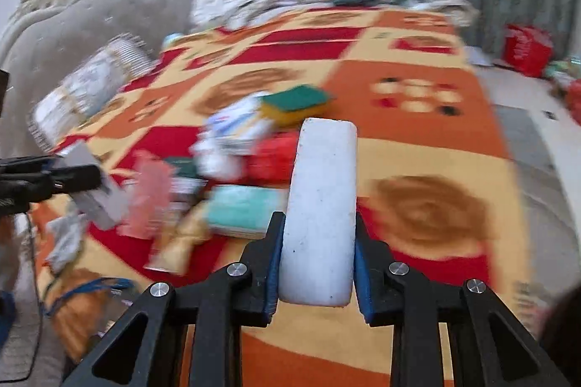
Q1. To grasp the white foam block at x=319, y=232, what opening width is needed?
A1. 1.1 in

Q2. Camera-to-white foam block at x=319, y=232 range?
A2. 3.9 in

